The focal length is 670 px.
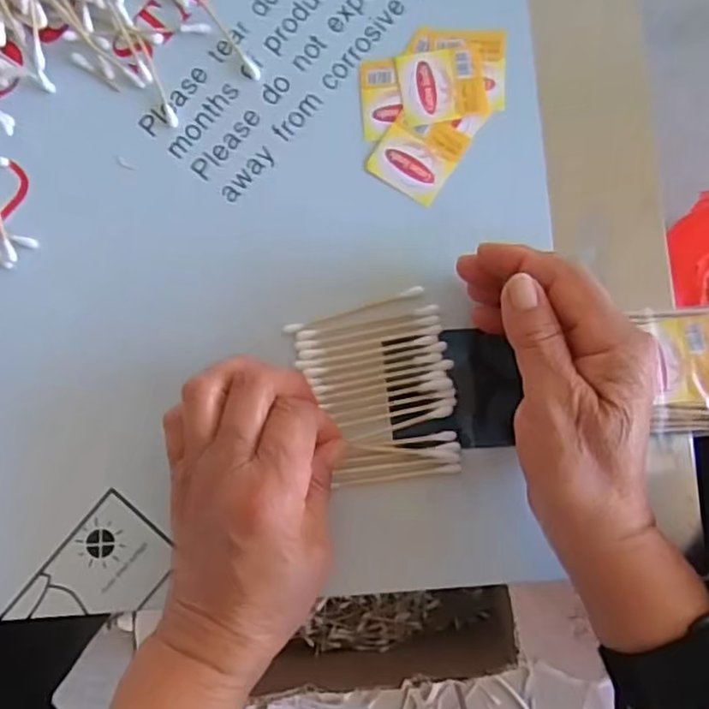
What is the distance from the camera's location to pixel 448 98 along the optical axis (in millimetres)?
346

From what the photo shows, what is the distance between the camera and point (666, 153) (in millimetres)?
813

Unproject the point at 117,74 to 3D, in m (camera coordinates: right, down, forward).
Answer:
(-0.124, -0.147, 0.348)

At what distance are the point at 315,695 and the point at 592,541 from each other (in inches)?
23.86

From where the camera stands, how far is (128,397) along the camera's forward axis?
13.35 inches

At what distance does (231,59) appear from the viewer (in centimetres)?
35.2

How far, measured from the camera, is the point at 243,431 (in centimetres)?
28.1

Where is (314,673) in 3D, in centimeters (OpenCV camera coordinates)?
(-3.8, 30.5, 63.5)

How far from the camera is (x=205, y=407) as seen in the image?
0.286 metres

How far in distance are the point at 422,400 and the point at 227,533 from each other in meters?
0.117

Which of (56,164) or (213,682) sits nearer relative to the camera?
(213,682)

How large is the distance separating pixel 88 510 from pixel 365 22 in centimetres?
29.0

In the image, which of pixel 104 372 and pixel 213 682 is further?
pixel 104 372

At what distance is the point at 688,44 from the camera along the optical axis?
0.841m

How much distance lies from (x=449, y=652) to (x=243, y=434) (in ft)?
1.580

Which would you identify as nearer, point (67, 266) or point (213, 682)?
point (213, 682)

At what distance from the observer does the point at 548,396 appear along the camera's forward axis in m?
0.255

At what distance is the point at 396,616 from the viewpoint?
704mm

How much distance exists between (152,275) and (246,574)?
0.539ft

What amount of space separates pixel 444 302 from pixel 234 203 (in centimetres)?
12.1

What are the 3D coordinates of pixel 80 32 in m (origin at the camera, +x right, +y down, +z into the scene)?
(-0.142, -0.168, 0.346)
